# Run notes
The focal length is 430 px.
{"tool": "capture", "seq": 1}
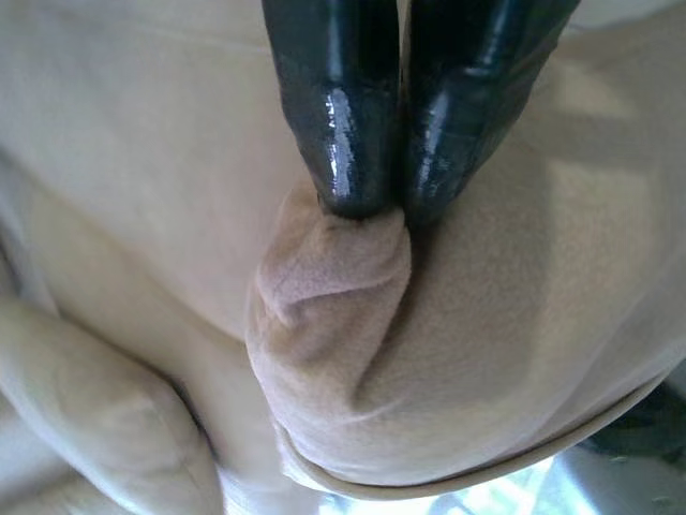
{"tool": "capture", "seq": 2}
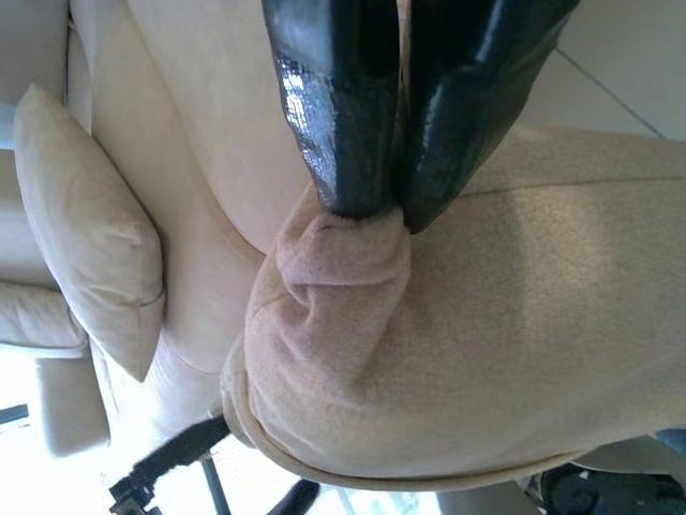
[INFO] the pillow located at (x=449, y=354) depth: 10.1 cm
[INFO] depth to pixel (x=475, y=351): 10.2 cm
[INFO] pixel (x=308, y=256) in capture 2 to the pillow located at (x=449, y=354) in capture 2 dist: 4.5 cm
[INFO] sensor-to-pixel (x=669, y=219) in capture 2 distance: 11.4 cm
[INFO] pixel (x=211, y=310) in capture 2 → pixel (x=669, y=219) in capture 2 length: 58.4 cm
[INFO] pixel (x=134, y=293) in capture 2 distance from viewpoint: 64.5 cm
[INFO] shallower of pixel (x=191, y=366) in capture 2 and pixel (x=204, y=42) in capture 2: Pixel (x=204, y=42) in capture 2
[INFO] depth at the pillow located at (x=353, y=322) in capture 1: 8.4 cm
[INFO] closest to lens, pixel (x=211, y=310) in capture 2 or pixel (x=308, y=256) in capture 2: Pixel (x=308, y=256) in capture 2
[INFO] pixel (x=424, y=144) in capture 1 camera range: 6.6 cm
